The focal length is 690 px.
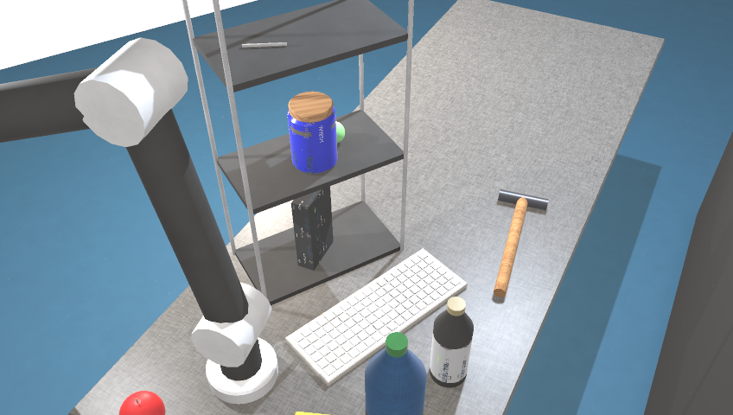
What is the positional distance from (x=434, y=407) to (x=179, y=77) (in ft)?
2.310

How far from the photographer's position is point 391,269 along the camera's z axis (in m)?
1.427

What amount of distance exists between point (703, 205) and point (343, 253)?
1.489m

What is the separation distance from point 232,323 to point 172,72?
427 mm

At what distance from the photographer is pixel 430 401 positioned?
1.216m

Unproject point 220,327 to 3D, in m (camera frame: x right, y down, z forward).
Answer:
(-0.231, 0.189, 1.097)

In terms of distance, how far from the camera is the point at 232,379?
3.973 ft

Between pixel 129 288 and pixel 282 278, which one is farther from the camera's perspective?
pixel 129 288

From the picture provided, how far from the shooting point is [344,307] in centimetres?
135.1

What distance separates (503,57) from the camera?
206.7 cm

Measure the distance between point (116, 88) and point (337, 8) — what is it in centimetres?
51.1

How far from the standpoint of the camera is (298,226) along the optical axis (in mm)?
1355

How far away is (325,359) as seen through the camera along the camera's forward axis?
126.6 centimetres

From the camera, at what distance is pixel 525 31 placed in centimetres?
218.1

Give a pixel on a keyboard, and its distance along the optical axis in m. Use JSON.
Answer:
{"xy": [374, 316], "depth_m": 1.338}

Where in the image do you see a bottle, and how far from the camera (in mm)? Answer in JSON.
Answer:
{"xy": [451, 344], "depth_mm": 1150}

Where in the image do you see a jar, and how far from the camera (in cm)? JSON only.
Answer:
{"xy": [312, 132], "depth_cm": 119.8}

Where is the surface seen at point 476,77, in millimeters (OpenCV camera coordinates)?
(316, -373, 1987)

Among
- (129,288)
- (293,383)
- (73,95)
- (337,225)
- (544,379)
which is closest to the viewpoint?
(73,95)

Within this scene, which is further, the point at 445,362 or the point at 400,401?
the point at 445,362
